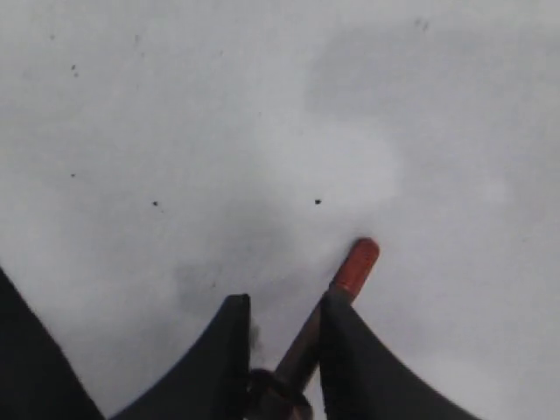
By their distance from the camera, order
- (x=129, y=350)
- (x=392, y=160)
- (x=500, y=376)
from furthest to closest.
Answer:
(x=500, y=376), (x=129, y=350), (x=392, y=160)

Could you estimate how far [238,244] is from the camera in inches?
6.29

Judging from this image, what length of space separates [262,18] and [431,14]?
53 mm

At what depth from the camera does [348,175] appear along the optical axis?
0.501 ft

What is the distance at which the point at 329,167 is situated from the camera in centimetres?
15.1

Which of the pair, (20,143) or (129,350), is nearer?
(20,143)

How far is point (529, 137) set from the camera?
153mm

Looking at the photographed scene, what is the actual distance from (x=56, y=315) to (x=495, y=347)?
0.184 metres

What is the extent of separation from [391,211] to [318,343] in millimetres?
71

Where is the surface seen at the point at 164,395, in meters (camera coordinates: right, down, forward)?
(-0.018, 0.032, 0.066)

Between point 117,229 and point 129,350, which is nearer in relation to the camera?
point 117,229

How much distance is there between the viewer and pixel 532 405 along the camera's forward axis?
0.679 ft

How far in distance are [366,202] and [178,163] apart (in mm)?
69

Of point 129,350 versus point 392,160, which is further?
point 129,350

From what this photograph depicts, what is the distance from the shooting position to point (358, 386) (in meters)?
0.070

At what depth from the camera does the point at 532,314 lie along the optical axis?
185 millimetres

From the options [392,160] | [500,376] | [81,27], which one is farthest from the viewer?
[500,376]

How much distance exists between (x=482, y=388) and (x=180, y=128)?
0.586 ft

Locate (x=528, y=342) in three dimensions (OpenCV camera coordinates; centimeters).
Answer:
(10.8, 6.8, 19.1)

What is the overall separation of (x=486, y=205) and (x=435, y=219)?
0.065 feet

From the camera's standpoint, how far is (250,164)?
0.486 ft

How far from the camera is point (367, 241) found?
0.527ft

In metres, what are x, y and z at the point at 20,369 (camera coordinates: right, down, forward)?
(-0.105, 0.072, 0.172)
